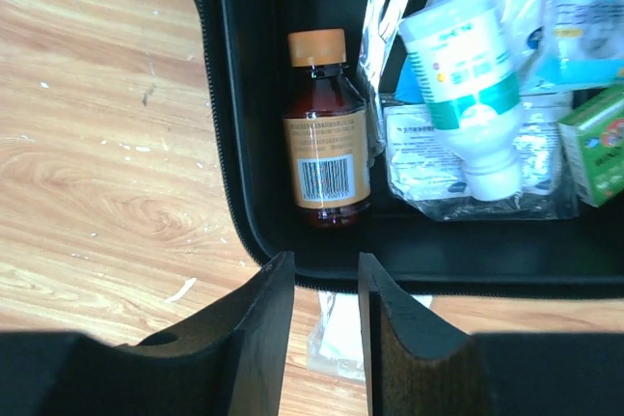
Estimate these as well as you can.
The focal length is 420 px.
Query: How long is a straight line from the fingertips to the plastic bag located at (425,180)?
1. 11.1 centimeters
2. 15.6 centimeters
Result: 1
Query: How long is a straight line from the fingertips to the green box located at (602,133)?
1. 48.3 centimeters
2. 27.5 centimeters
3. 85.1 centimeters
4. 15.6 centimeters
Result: 4
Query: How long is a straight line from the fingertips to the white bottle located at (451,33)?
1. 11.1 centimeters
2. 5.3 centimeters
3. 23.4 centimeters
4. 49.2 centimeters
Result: 1
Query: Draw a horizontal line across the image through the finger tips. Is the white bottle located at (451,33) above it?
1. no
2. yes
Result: 2
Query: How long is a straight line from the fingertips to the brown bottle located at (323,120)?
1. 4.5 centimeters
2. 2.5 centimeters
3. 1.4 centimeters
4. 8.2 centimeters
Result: 4
